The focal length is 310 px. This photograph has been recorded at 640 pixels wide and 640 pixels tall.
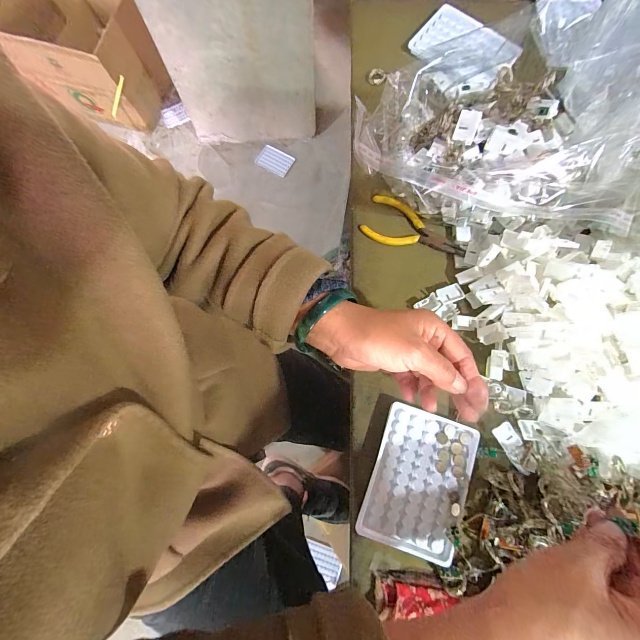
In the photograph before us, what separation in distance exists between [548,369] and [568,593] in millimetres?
189

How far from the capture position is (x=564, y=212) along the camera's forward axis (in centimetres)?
26.5

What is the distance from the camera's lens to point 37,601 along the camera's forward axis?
14.0 cm

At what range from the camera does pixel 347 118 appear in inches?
47.70

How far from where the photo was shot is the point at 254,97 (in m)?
1.019

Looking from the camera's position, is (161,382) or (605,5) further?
(605,5)

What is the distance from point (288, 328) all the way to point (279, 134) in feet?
3.676

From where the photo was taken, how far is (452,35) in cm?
42.8

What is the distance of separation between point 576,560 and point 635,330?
0.206m

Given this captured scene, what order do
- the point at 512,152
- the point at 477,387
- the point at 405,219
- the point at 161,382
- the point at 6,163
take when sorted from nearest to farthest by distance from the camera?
the point at 6,163
the point at 161,382
the point at 477,387
the point at 512,152
the point at 405,219

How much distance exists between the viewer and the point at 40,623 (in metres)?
0.137

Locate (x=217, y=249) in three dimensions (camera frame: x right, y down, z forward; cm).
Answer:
(-9.1, -6.3, 27.9)

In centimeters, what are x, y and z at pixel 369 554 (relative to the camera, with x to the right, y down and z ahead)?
(4.9, 23.2, 31.1)

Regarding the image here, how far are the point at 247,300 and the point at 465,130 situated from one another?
260 mm

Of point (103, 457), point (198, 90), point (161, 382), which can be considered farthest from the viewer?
point (198, 90)

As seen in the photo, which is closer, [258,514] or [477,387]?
[477,387]

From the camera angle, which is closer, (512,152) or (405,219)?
(512,152)

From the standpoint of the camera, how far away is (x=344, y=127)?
1214 mm

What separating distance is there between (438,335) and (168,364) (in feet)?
0.691

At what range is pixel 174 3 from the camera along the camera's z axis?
0.749m

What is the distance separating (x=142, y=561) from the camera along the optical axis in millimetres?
243

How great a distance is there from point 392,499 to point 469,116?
1.225 ft

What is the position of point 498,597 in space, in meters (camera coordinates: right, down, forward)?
(0.113, 0.175, 0.198)
